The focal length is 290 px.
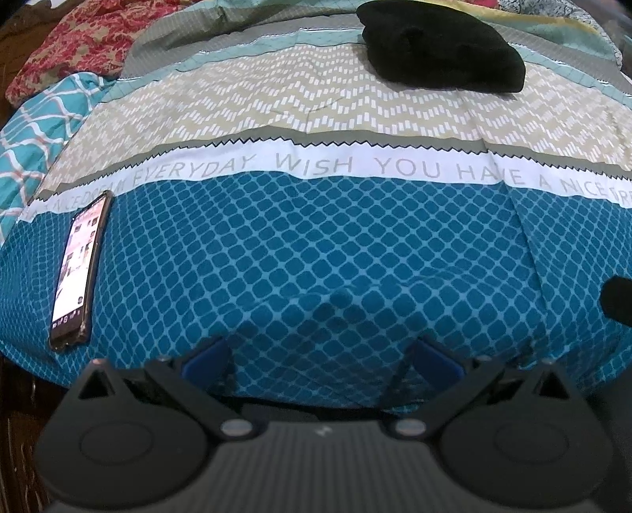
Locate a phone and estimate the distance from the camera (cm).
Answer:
(79, 268), 21.7 cm

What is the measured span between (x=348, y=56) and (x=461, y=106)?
0.19 metres

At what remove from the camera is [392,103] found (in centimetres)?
28.1

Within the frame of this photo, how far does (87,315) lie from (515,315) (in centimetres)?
31.7

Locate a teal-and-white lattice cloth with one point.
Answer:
[28, 146]

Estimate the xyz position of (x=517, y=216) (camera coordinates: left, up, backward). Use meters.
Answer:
(-0.145, 0.041, -0.183)

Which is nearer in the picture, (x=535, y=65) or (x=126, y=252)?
(x=126, y=252)

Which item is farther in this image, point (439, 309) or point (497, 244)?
point (497, 244)

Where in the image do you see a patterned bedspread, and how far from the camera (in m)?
(316, 253), 0.190 m

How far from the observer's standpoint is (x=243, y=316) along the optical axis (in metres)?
0.16

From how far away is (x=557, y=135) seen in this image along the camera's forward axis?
23.4cm

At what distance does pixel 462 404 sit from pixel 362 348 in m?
0.10

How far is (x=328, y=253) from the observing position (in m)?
0.19

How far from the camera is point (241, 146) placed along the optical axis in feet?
0.85

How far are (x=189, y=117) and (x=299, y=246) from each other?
0.845 ft

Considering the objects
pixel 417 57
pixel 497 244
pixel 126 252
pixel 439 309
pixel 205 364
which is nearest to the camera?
pixel 205 364

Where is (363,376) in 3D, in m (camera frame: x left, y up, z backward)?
(-0.024, -0.062, -0.166)

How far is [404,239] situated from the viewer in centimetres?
18.9

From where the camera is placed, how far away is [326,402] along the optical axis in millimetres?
178

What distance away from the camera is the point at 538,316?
0.14 metres
